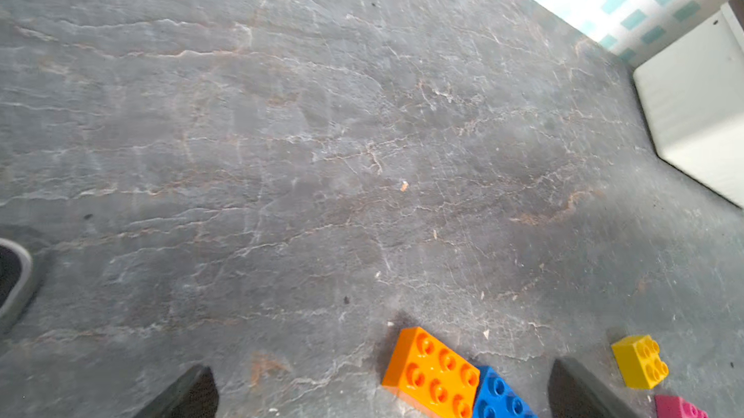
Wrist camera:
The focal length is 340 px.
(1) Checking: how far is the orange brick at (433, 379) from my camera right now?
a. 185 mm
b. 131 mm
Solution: a
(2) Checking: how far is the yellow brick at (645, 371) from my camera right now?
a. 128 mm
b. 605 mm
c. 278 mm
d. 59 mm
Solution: c
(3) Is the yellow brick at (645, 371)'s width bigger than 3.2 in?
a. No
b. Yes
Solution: a
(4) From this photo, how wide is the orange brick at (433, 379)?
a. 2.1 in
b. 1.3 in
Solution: b
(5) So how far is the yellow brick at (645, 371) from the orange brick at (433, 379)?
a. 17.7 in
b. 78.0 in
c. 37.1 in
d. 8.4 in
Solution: d
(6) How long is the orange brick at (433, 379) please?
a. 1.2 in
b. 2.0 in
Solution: b
